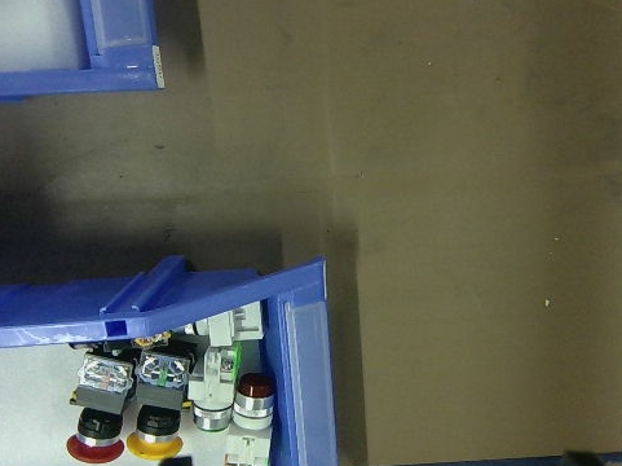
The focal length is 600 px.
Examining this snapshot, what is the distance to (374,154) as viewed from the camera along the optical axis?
0.424 m

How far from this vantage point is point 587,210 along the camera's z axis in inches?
16.97

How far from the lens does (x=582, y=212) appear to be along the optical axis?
431mm

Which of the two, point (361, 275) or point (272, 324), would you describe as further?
point (361, 275)

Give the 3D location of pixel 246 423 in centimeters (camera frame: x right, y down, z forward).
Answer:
(-4.4, 13.0, 40.6)

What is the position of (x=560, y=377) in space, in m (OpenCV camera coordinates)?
(0.196, 0.113, 0.459)

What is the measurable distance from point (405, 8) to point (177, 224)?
0.713ft

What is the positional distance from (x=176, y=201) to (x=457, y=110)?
0.684 ft

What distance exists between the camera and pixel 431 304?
17.62 inches

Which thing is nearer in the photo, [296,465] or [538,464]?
[296,465]

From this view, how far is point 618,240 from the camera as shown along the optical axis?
0.436m

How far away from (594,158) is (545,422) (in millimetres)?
210

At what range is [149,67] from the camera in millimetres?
339

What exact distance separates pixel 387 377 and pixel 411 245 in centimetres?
10.7

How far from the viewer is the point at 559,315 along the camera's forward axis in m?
0.449

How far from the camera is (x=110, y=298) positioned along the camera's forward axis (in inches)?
13.93

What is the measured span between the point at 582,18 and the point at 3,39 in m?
0.378

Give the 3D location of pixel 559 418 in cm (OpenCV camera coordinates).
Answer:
(19.9, 14.9, 46.7)

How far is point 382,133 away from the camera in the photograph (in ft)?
1.381

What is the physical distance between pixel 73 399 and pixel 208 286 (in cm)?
12.5
